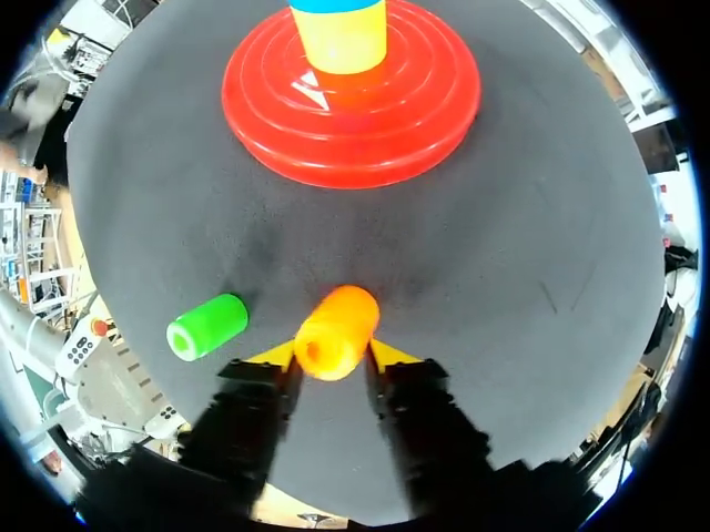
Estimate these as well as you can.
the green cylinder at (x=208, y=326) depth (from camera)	10.7 cm
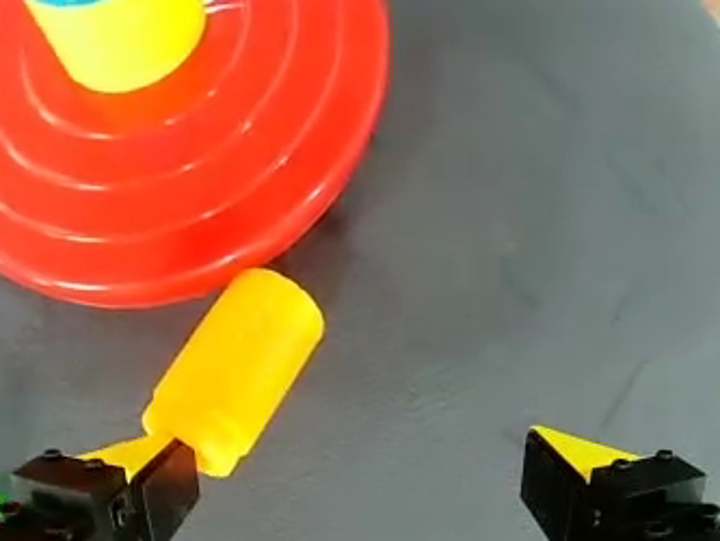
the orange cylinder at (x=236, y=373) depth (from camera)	10.8 cm
